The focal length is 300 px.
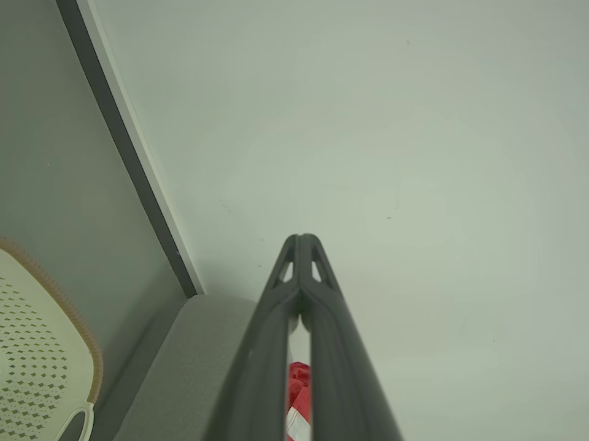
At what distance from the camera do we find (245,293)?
83.7 centimetres

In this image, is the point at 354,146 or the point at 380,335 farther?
the point at 380,335

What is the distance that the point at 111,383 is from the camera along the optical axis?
23.91 inches

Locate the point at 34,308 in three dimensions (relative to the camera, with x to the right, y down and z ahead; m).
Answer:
(-0.321, 0.108, 0.355)

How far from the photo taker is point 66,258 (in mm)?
551

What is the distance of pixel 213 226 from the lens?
73.5 centimetres

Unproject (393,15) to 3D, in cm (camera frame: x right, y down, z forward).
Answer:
(16.3, -33.8, 49.4)

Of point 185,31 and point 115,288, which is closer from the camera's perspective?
point 185,31

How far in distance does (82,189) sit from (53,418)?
407 mm

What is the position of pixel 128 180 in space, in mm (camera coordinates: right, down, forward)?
(-394, -94, 715)

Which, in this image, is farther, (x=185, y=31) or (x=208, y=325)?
(x=208, y=325)

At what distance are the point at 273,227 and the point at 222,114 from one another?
0.27 m

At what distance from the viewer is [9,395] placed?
0.39 metres

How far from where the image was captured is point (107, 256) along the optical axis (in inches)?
25.39

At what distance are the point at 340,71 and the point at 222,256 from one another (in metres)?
0.51

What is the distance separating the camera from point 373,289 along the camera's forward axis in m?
0.75

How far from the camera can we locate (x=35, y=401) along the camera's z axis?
39.5 cm

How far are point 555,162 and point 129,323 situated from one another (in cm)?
95.5

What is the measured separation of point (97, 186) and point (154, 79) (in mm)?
257

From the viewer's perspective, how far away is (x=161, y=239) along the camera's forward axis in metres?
0.77

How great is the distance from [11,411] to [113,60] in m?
0.60
